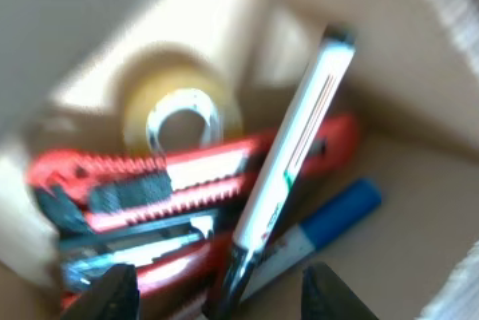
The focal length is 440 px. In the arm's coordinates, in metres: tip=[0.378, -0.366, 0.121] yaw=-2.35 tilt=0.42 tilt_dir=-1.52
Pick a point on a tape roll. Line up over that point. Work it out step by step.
Tape roll: at (181, 90)
Where the gripper would land: (147, 181)
Gap right in the image ~ 0.019 m
Gap up in the image ~ 0.037 m
Image right, in the arm's axes = (cos(yaw), sin(yaw)) = (cos(-2.35), sin(-2.35)) = (-0.703, -0.711)
Image up, in the arm's axes = (-sin(yaw), cos(yaw)) = (0.711, -0.703)
Move = gap right * image right + gap up * image up = 0.019 * (-0.703, -0.711) + 0.037 * (0.711, -0.703) = (0.013, -0.040) m
Goal = tip + move = (0.378, -0.366) + (0.013, -0.040) = (0.391, -0.406) m
Length of the move = sqrt(0.013**2 + (-0.040)**2) = 0.042 m
Already lined up (within 0.02 m)? 0.042 >= 0.02, so no
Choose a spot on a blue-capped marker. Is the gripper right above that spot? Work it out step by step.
Blue-capped marker: at (357, 200)
Where the gripper would land: (147, 181)
Gap right in the image ~ 0.095 m
Gap up in the image ~ -0.013 m
Image right, in the arm's axes = (cos(yaw), sin(yaw)) = (cos(-2.35), sin(-2.35)) = (-0.703, -0.711)
Image up, in the arm's axes = (-sin(yaw), cos(yaw)) = (0.711, -0.703)
Move = gap right * image right + gap up * image up = 0.095 * (-0.703, -0.711) + (-0.013) * (0.711, -0.703) = (-0.076, -0.058) m
Goal = tip + move = (0.378, -0.366) + (-0.076, -0.058) = (0.302, -0.424) m
Length of the move = sqrt((-0.076)**2 + (-0.058)**2) = 0.096 m
Lined up (within 0.02 m)? 0.096 >= 0.02, so no
